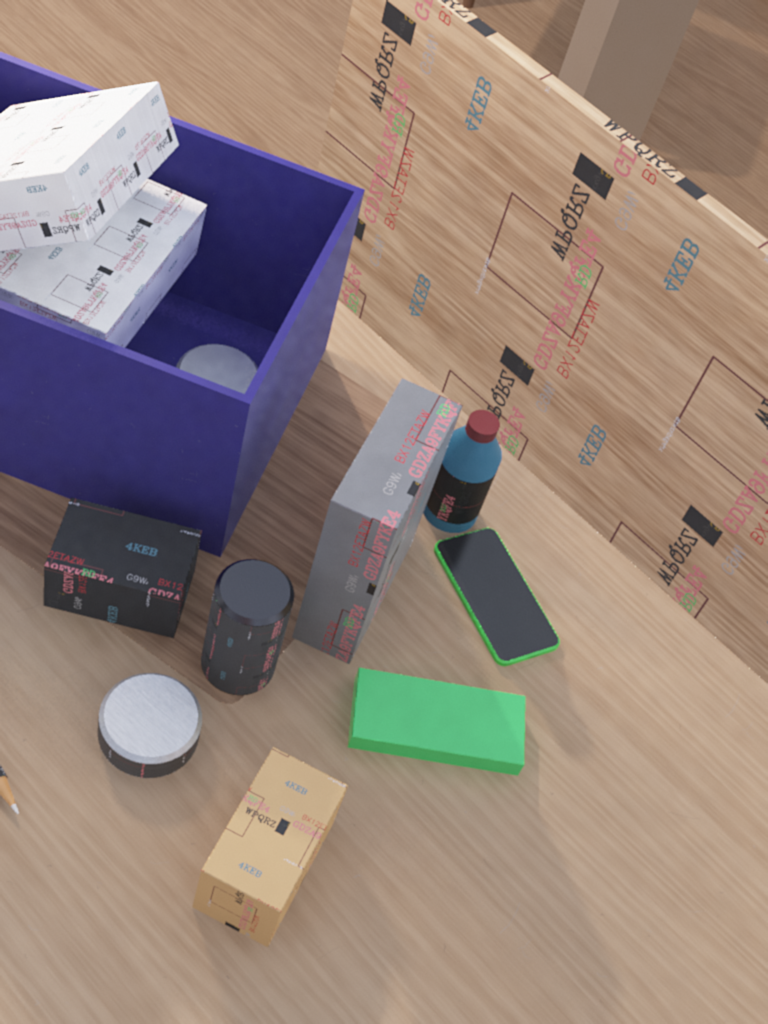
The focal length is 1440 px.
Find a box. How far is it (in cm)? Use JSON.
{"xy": [437, 721], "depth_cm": 126.1}
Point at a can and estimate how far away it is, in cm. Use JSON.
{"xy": [149, 725], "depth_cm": 118.9}
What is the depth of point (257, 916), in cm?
109.9
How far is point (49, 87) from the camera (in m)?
1.376
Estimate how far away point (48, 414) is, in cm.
126.5
